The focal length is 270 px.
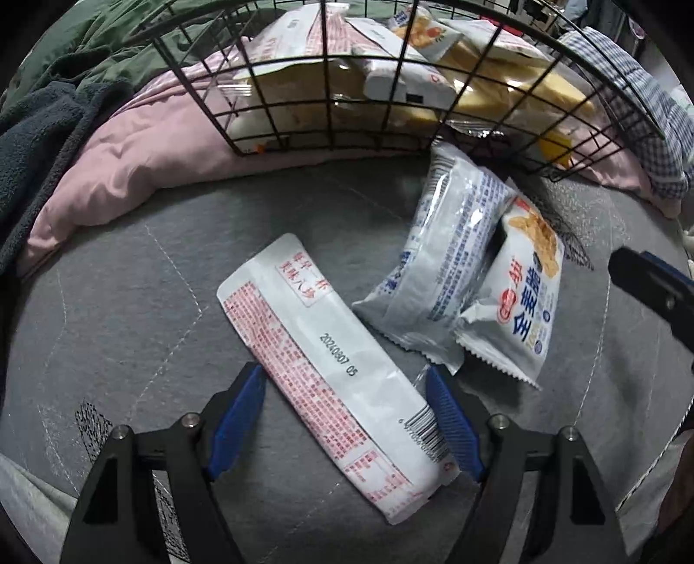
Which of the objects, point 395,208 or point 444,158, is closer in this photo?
point 444,158

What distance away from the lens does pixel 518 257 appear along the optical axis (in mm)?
92

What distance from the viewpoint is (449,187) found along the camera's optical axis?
10.1cm

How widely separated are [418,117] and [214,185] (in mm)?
132

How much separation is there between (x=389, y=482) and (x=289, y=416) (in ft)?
0.178

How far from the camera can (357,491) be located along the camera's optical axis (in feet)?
0.313

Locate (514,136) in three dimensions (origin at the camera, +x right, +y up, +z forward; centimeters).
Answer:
(10.8, 9.7, 12.4)

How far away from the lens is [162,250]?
0.436ft

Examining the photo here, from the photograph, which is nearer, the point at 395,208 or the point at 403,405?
the point at 403,405

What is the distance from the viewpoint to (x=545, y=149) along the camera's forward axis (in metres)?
0.122

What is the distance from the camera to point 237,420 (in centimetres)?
8.0

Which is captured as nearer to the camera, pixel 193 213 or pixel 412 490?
pixel 412 490

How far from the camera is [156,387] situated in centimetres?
10.9

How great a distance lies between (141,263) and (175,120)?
11.0cm

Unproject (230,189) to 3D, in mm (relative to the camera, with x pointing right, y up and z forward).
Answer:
(-72, 62, 147)

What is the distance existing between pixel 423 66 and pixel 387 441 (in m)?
0.172

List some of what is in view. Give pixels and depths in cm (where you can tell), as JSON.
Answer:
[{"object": "white cracker bag", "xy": [525, 294]}, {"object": "silver-blue snack bag", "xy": [451, 260], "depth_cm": 9.8}, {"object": "black wire basket", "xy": [325, 87]}]

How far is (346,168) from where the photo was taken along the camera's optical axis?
0.502 ft
